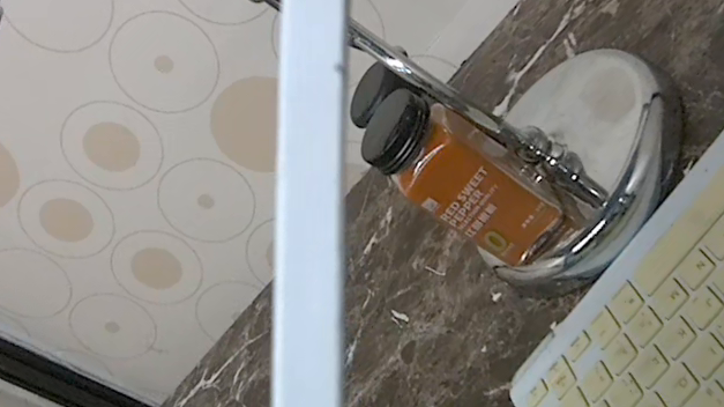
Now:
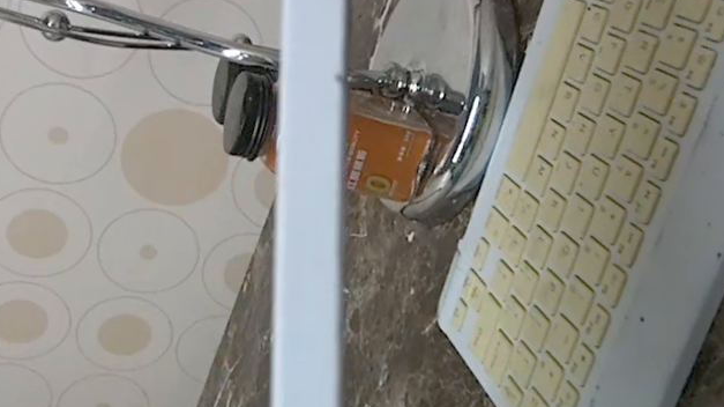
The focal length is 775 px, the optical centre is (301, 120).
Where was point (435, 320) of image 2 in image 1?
[505, 388]
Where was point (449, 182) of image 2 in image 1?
[563, 264]
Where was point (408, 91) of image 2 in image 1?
[544, 162]
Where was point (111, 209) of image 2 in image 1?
[187, 150]
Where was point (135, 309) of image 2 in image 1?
[175, 249]
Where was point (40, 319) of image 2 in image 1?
[86, 226]
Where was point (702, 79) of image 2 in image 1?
out of view
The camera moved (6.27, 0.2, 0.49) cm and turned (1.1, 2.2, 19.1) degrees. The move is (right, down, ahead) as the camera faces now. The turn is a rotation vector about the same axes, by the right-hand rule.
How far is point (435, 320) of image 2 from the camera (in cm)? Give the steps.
Match in image 1: (505, 388)
Lens distortion: small, but non-square pixels can throw off triangulation
Depth by eye ≈ 43.2 cm
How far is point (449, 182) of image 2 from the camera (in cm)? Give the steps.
Match in image 1: (563, 264)
Lens distortion: small, but non-square pixels can throw off triangulation
Depth by eye ≈ 41.2 cm
